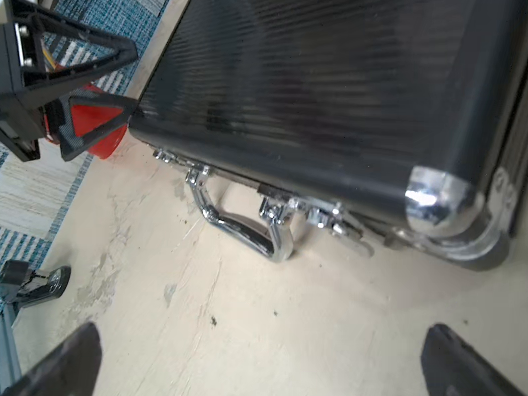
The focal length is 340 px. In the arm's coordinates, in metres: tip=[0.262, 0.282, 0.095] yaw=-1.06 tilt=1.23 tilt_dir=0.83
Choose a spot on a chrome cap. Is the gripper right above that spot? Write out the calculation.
Chrome cap: pixel (438, 198)
Where the gripper would land: (395, 379)
Offset right in the picture: about 0.052 m
Offset up in the picture: about 0.033 m
Picture right, in the arm's axes = (cos(yaw), sin(yaw)) = (cos(-1.06), sin(-1.06)) = (0.489, -0.872)
Picture up, in the arm's axes = (-sin(yaw), cos(yaw)) = (0.872, 0.489)
Move = offset right * picture right + offset up * picture up = 0.052 * (0.489, -0.872) + 0.033 * (0.872, 0.489) = (0.054, -0.029) m
New position = tip + move = (0.262, 0.282) + (0.054, -0.029) = (0.316, 0.253) m
Distance to move = sqrt(0.054^2 + (-0.029)^2) = 0.061 m
Lined up (within 0.02 m)? 0.061 >= 0.02, so no
